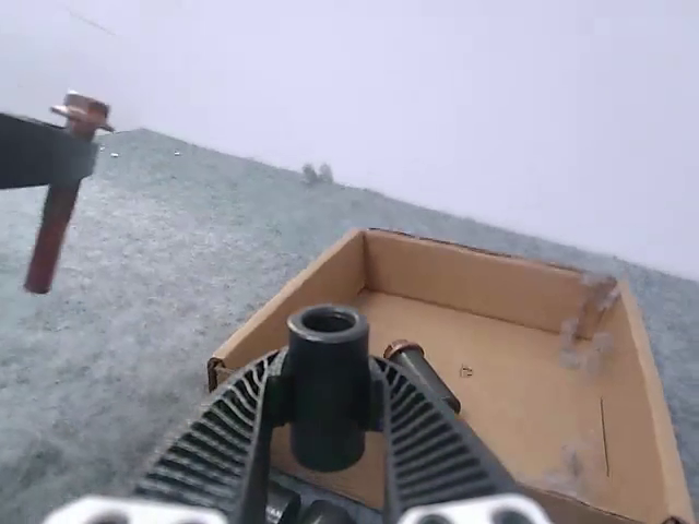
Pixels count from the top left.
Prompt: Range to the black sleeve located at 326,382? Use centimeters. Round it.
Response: 11

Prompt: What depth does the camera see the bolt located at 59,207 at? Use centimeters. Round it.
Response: 17

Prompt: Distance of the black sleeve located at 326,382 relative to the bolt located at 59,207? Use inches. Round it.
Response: 5

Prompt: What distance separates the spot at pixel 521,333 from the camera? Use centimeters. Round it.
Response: 32

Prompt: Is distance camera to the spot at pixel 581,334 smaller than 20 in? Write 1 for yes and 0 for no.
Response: 1

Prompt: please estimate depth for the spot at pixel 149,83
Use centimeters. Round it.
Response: 64

